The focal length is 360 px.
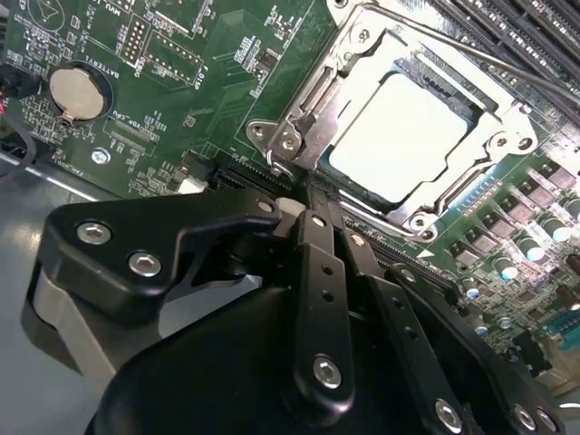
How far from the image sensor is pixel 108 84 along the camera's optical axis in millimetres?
139

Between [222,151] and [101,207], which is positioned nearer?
[101,207]

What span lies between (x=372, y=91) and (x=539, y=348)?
17.8cm

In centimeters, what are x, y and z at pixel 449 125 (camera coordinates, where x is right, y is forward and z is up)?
(6.1, 13.6, 3.4)

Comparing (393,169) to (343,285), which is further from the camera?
(393,169)

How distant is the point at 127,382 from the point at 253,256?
0.200ft

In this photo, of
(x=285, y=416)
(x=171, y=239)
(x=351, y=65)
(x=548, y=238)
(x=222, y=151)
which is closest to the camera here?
(x=285, y=416)

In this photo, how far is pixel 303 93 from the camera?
0.135 m

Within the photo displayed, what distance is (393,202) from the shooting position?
15.8 cm

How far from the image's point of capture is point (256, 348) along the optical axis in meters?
0.071

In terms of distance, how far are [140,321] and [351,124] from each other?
102 millimetres

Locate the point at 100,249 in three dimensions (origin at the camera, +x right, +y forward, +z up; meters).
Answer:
(-0.037, 0.071, -0.007)

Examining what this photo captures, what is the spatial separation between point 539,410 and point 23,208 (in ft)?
0.600

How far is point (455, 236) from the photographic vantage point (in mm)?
175

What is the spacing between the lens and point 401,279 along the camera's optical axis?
0.388 feet

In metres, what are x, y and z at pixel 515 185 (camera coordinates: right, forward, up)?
(0.101, 0.158, 0.013)

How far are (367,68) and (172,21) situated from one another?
2.81 inches

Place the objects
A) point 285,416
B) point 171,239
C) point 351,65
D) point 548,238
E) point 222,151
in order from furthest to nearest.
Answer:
1. point 548,238
2. point 222,151
3. point 351,65
4. point 171,239
5. point 285,416

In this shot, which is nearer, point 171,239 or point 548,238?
point 171,239

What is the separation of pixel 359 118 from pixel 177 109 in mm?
72

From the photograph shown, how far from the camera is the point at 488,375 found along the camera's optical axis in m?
0.089

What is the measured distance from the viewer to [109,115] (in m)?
0.147

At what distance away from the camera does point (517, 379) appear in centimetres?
9.2
